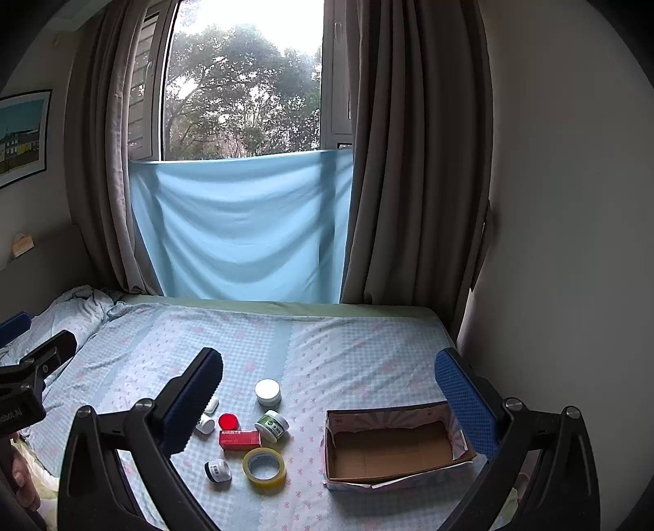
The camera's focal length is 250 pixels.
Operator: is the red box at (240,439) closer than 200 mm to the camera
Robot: No
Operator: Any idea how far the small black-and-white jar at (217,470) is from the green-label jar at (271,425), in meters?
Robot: They're about 0.177 m apart.
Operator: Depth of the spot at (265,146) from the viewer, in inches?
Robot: I'd say 39.5 in.
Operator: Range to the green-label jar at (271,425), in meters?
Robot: It's 0.502 m away.
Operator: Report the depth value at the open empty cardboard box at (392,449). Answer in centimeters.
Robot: I'd estimate 48.4 cm.
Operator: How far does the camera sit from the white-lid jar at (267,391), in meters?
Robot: It's roughly 0.613 m from the lens.
